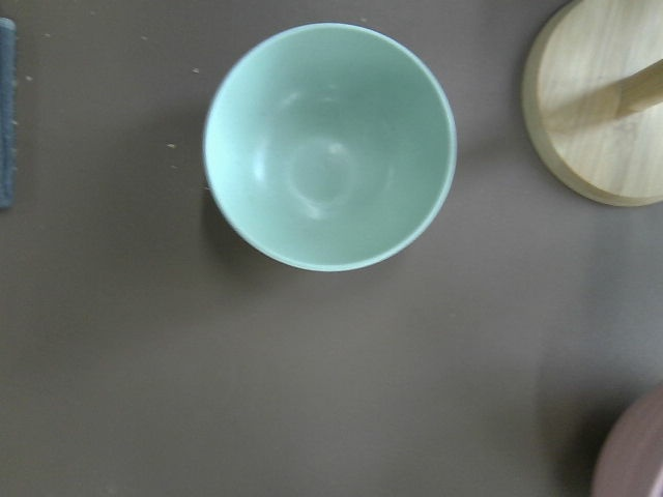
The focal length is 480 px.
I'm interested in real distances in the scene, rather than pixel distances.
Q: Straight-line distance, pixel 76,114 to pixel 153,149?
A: Approx. 5.3 centimetres
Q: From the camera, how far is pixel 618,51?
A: Approx. 32.0 centimetres
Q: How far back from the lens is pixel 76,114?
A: Approx. 30.1 centimetres
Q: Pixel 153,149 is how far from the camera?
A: Approx. 30.5 centimetres
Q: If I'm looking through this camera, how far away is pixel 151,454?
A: Approx. 29.8 centimetres
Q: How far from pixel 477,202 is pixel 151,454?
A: Approx. 26.4 centimetres
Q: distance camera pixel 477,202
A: Approx. 32.2 centimetres
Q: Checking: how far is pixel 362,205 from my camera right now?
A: Approx. 30.2 centimetres
